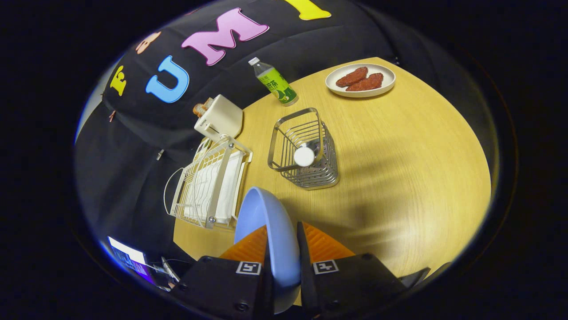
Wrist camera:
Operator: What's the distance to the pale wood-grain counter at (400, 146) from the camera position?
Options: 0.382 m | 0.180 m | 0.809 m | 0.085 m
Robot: 0.180 m
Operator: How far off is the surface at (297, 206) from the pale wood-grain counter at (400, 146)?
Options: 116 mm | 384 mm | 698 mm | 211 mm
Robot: 211 mm
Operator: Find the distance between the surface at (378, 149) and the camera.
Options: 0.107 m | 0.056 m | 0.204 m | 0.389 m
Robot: 0.204 m
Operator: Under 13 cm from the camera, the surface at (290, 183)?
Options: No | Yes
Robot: No
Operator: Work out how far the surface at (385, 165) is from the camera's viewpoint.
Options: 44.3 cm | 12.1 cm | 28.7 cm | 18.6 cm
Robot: 18.6 cm
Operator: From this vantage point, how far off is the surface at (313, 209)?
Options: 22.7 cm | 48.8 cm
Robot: 22.7 cm
